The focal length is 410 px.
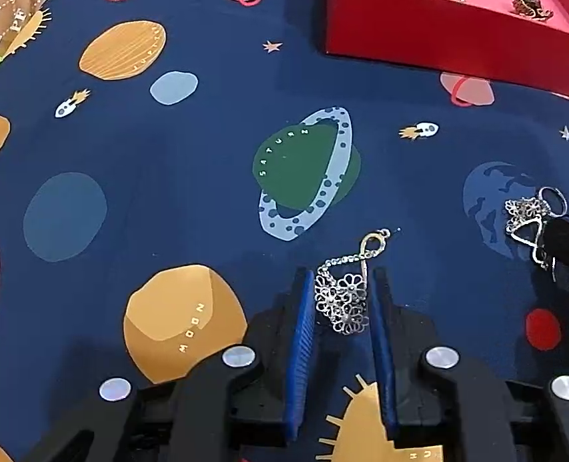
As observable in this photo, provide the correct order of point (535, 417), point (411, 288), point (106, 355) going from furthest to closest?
1. point (411, 288)
2. point (106, 355)
3. point (535, 417)

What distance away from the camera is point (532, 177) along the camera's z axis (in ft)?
0.606

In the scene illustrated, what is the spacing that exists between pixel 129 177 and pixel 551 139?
226 millimetres

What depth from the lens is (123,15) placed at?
0.221 meters

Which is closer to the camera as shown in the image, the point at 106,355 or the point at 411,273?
the point at 106,355

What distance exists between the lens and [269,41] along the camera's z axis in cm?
21.4

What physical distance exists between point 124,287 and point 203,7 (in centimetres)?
17.9

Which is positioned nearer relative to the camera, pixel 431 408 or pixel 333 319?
pixel 431 408

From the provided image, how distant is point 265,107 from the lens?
0.191 metres

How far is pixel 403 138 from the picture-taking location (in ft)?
0.620

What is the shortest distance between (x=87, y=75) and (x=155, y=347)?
0.489 ft

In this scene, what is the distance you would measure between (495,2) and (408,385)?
322 millimetres

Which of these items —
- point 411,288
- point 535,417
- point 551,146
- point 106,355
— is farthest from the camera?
point 551,146

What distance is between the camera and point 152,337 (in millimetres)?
141

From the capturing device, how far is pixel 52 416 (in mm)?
122

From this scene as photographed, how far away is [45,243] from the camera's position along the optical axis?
15.2 centimetres

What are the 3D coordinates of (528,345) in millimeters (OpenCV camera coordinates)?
(99, 52, 146)

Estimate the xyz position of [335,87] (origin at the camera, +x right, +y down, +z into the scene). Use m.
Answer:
(0.025, -0.074, 0.201)

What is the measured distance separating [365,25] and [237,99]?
0.077m

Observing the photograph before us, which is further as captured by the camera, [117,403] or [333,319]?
[333,319]

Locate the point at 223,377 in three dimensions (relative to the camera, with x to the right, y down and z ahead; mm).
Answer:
(-13, 29, 78)

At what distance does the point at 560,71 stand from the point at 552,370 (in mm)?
180

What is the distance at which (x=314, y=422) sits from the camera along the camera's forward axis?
132 mm
